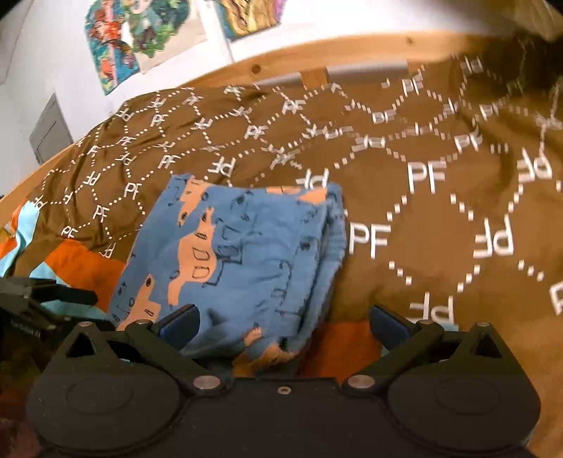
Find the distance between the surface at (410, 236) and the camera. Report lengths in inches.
6.9 inches
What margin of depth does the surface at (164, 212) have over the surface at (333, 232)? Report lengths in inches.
3.1 inches
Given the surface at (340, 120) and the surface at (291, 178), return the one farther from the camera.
The surface at (340, 120)
